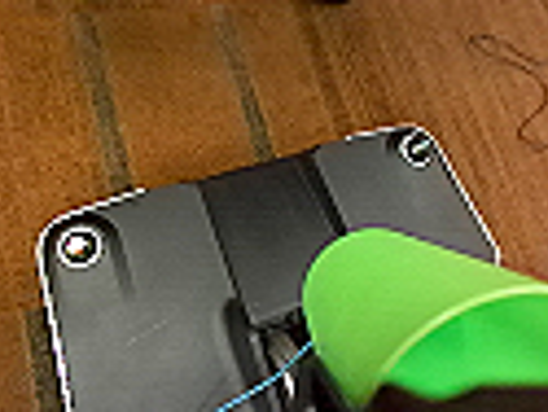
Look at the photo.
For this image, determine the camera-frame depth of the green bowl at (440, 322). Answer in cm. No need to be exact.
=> Around 10 centimetres
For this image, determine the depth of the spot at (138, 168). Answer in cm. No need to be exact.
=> Around 82 centimetres
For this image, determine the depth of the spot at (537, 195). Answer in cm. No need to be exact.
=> Around 108 centimetres
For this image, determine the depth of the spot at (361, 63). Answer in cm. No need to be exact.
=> Around 104 centimetres
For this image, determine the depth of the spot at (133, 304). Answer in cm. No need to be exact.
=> Around 49 centimetres
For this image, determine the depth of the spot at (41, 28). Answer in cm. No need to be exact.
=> Around 84 centimetres
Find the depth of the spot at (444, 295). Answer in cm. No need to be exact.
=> Around 11 centimetres
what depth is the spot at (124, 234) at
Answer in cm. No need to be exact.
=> Around 51 centimetres
